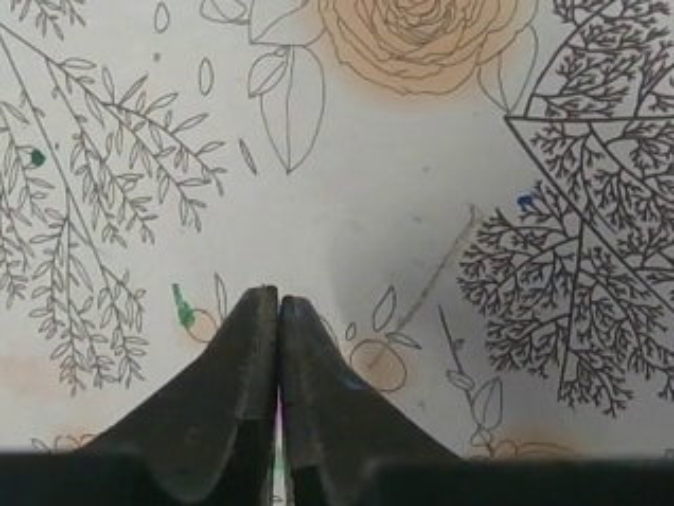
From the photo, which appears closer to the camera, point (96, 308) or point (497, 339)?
point (497, 339)

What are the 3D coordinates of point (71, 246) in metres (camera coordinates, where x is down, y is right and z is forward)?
(-0.002, -0.064, 0.196)

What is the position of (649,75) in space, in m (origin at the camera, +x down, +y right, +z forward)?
(-0.031, 0.054, 0.145)

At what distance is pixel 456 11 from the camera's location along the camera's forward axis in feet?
0.497

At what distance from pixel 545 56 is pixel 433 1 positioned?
23 millimetres

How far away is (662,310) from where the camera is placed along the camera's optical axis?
15.7cm

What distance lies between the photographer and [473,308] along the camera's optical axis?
6.63 inches

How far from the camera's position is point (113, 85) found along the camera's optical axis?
17.9 centimetres

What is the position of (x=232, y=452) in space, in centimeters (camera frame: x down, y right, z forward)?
(1.9, -1.0, 7.9)

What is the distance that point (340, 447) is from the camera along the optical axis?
80 mm

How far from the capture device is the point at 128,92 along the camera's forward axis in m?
0.178

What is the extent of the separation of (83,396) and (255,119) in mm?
88

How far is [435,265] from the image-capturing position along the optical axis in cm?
16.8

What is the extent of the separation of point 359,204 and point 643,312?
57mm

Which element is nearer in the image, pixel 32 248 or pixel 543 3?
pixel 543 3

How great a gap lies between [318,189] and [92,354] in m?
0.076

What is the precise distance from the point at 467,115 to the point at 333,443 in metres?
0.091

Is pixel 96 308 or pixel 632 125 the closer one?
pixel 632 125

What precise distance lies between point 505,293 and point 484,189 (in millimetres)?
21

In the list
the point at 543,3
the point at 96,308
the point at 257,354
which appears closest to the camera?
the point at 257,354

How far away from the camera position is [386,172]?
16.5cm

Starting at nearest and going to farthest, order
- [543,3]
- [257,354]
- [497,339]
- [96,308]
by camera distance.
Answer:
[257,354] < [543,3] < [497,339] < [96,308]

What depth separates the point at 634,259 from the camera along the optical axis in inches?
6.12
